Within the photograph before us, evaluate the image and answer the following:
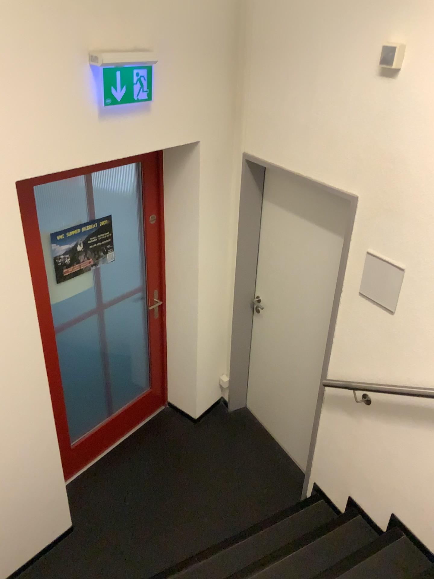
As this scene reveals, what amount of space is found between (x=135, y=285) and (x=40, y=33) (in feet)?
8.44

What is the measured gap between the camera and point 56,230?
2.57m

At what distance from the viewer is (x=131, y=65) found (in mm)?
2113

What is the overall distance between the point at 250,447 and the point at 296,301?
1200 millimetres

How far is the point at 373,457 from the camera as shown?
244 centimetres

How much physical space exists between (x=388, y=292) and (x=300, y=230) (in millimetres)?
827

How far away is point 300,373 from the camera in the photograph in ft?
10.3

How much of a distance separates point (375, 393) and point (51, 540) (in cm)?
200

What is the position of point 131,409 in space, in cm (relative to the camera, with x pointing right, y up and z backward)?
(-65, -96, -366)

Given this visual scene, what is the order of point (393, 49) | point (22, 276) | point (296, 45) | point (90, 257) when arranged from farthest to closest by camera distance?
point (90, 257), point (296, 45), point (22, 276), point (393, 49)

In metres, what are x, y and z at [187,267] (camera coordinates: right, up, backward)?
(-0.18, 0.11, -3.13)

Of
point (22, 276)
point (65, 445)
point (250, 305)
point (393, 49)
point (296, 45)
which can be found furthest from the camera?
point (250, 305)

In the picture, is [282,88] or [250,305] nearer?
[282,88]

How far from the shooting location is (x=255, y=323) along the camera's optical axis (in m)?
3.50

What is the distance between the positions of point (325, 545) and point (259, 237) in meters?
1.81

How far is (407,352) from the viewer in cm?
211

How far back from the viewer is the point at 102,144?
218 cm

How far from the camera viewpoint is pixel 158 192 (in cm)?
306

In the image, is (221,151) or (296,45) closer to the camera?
(296,45)

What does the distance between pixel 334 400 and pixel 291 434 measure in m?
0.82

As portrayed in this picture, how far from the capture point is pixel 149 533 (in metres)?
2.86

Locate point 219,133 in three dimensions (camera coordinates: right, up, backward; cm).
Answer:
(2, 89, -285)

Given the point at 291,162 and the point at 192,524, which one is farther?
the point at 192,524
